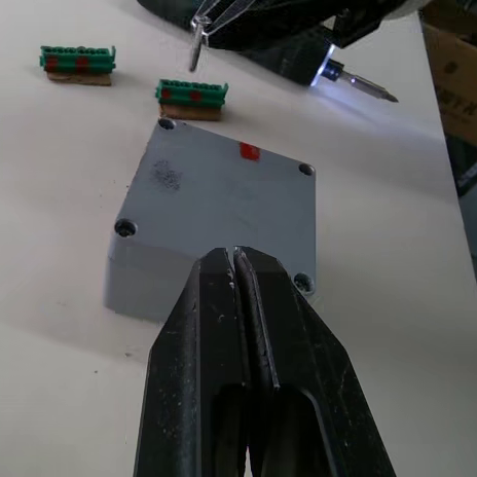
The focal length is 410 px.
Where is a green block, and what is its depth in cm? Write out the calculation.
Location: (175, 92)
Endpoints: (156, 91), (224, 95)
Span in pixels = sqrt((224 - 156)**2 + (95 - 91)**2) = 68 px
Actual span ~ 4.7 cm
Distance = focal length * actual span / span in pixels = 410 * 4.7 / 68 = 28.3 cm
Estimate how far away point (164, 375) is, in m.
0.061
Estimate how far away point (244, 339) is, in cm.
6.4
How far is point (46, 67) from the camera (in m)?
0.263
